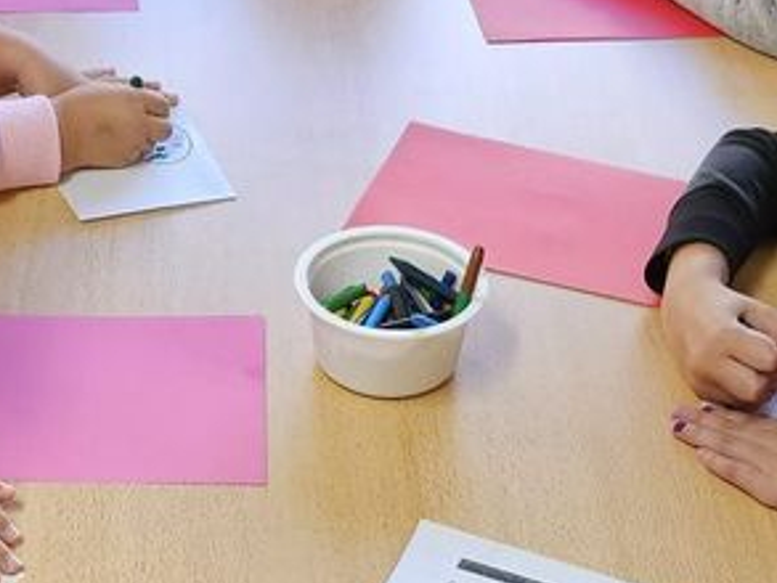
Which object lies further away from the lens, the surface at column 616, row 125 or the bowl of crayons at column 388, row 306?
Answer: the surface at column 616, row 125
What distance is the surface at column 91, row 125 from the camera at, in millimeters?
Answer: 1472 millimeters
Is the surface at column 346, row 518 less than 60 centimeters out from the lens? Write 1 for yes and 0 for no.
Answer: 0
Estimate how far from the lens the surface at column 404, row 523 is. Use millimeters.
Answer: 1199 millimeters
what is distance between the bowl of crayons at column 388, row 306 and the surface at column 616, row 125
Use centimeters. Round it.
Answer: 34 centimeters
